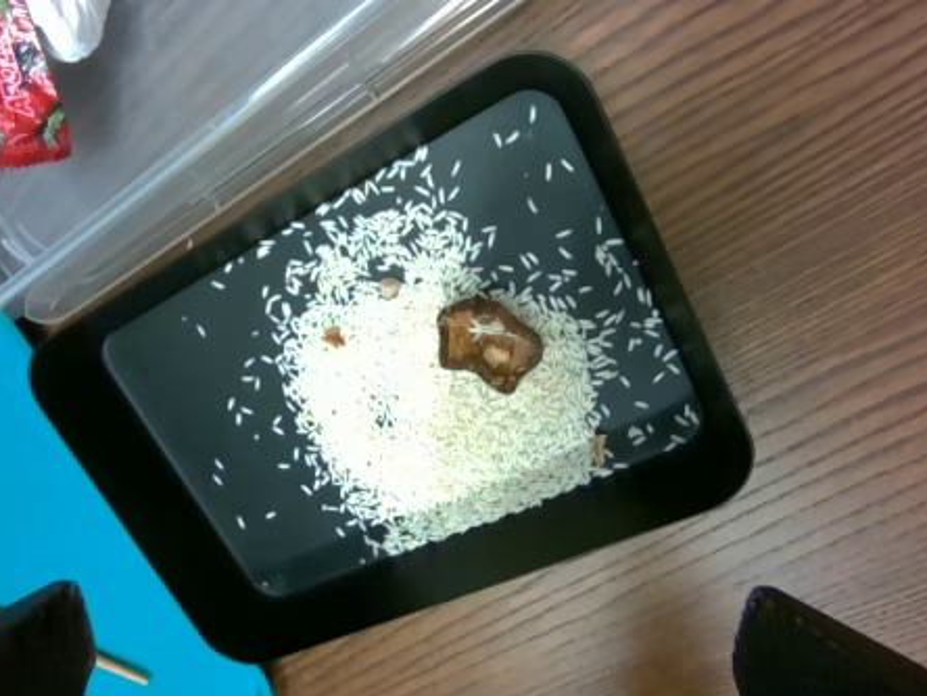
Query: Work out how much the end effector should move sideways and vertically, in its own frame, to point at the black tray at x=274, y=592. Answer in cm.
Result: left 7.5 cm, down 19.0 cm
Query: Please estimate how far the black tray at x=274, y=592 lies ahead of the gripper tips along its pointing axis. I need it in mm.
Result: ~214 mm
